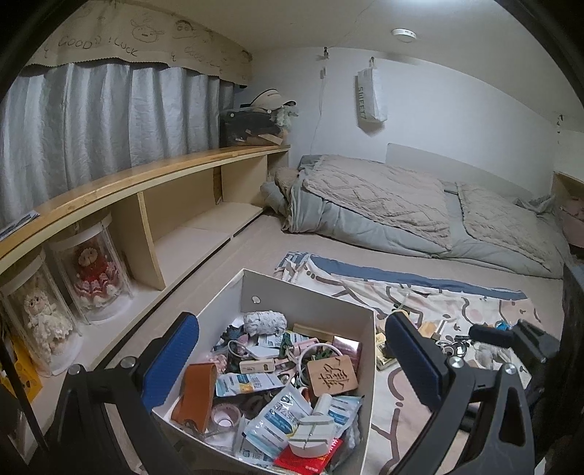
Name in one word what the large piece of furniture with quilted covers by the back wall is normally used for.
Sleeping
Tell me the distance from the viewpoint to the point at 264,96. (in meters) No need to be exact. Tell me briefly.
Estimated at 0.93 m.
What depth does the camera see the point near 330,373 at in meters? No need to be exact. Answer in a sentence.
Its depth is about 0.31 m.
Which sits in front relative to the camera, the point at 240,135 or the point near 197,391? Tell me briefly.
The point near 197,391, I think.
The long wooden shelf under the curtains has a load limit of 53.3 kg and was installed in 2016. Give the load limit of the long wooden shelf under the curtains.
The long wooden shelf has a load limit of 53.3 kg.
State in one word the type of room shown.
Bedroom
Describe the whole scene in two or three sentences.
An open white box full of mixed small items, including packets and a brown object, sits in the middle of a room. Behind it are a bed with quilted covers and a patterned mat, while a long wooden shelf runs along the left under grey curtains. Dark gripper parts show at the bottom and right edges of the view.
